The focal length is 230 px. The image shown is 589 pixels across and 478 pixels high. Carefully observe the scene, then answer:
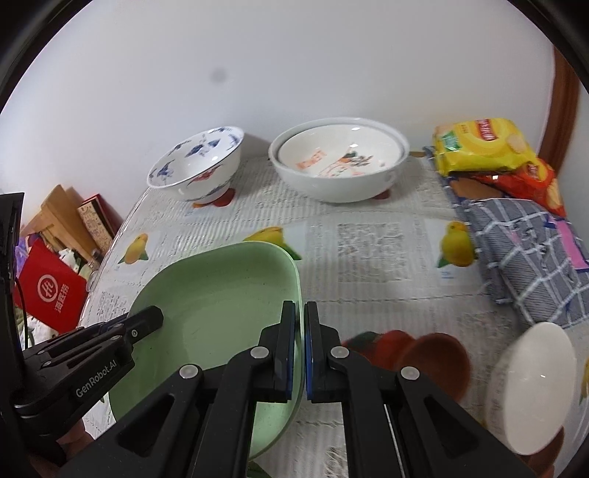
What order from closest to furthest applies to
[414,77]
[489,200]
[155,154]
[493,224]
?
[493,224] → [489,200] → [414,77] → [155,154]

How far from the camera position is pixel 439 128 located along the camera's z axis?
298mm

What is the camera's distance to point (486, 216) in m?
0.20

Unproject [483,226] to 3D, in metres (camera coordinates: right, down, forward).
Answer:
(0.211, -0.028, 0.196)

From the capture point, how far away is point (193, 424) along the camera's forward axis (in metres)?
0.04

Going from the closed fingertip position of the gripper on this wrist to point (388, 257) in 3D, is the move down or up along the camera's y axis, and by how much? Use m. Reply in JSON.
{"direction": "up", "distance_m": 0.029}

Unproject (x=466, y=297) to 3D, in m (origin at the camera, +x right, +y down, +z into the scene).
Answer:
(0.180, 0.051, 0.193)

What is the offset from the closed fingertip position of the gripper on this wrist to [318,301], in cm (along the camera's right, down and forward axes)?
(1.8, 1.4, 9.5)

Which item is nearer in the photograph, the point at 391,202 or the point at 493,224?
the point at 493,224

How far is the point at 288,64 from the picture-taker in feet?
0.93

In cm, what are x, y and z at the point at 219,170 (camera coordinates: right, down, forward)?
(-11.4, -11.4, 29.5)

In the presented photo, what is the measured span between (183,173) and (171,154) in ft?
0.15

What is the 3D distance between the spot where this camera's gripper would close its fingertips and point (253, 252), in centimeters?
4.8

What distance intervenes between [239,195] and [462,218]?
33.8cm

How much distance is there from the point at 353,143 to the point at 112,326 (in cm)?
40.1

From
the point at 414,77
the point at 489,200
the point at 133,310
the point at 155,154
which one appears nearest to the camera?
the point at 133,310

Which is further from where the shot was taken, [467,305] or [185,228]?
[185,228]

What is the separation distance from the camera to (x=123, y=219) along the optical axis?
2.002 feet

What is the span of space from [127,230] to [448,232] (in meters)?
0.55

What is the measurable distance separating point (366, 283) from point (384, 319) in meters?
0.04

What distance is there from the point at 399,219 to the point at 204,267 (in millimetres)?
234

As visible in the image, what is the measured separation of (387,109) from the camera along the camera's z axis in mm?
326

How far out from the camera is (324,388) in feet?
0.20

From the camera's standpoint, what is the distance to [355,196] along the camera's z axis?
0.27 m

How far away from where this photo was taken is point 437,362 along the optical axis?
0.490 feet

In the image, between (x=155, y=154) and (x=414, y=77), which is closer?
(x=414, y=77)

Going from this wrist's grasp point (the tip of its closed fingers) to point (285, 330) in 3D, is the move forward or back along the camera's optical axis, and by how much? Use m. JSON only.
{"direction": "back", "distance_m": 0.040}
